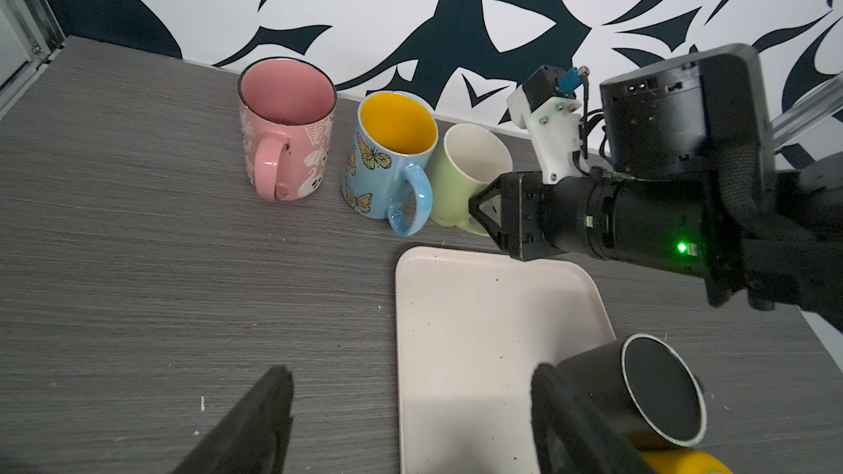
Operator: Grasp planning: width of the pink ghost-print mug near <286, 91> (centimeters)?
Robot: Looks like 8.1cm.
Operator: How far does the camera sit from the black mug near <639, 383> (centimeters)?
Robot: The camera is 28.1cm from the black mug near <639, 383>.
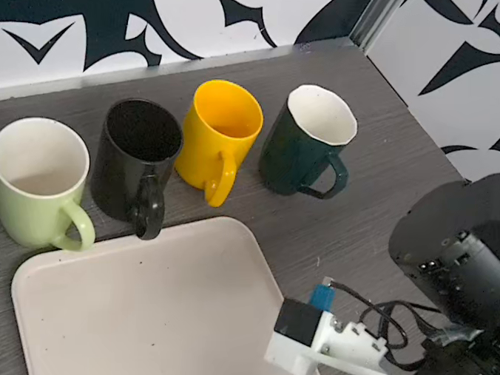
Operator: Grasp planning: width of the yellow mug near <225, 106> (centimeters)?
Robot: Looks like 7.3cm.
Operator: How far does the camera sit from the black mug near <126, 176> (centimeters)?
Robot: The camera is 48.3cm from the black mug near <126, 176>.
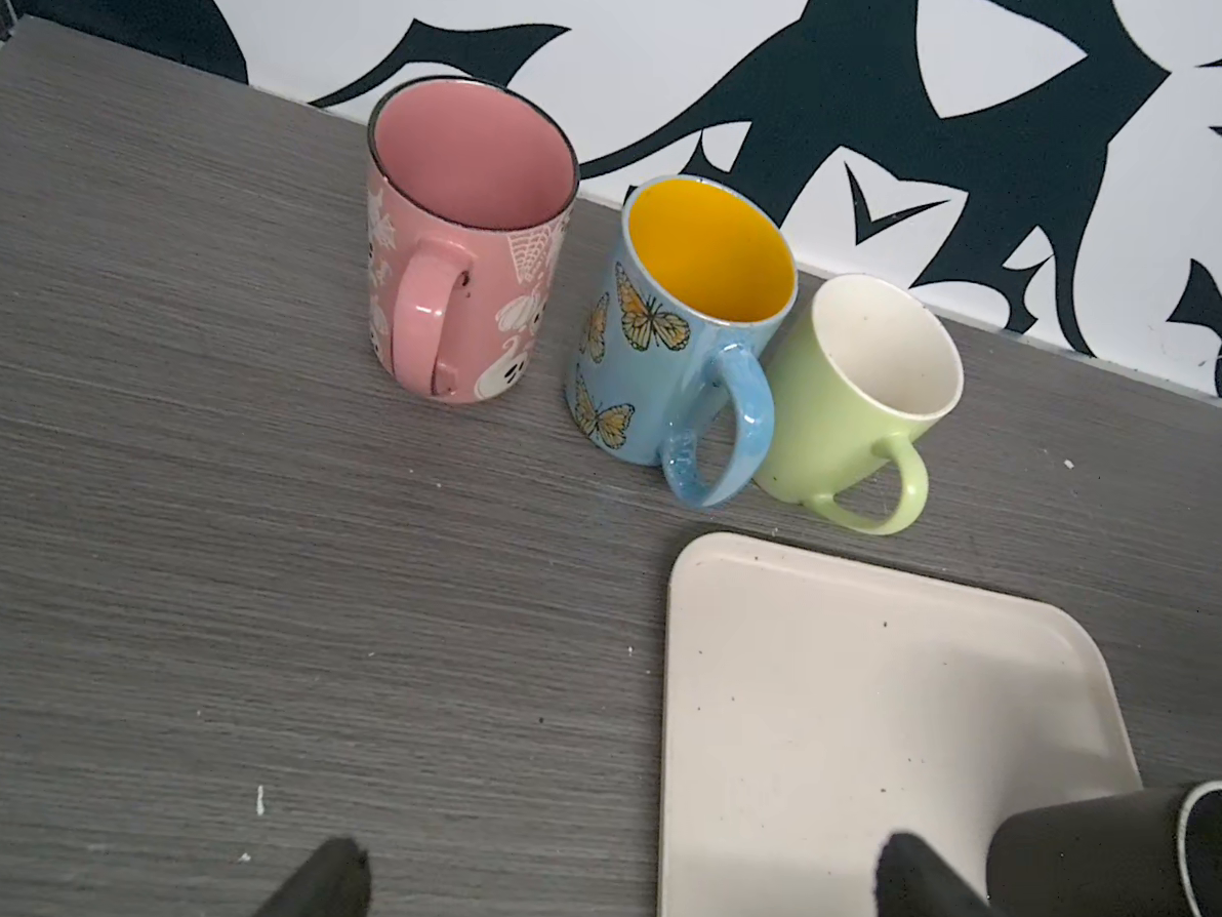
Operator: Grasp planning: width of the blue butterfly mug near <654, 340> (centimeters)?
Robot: Looks like 8.1cm.
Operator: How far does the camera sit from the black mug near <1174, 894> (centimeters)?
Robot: The camera is 24.7cm from the black mug near <1174, 894>.
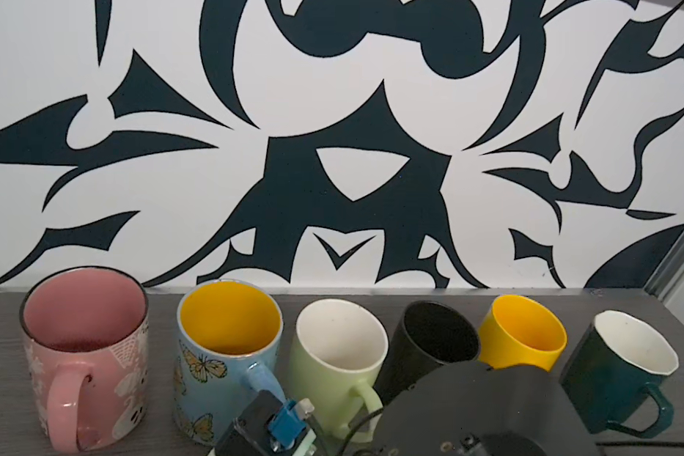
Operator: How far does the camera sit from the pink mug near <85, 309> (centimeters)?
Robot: The camera is 40.1cm from the pink mug near <85, 309>.
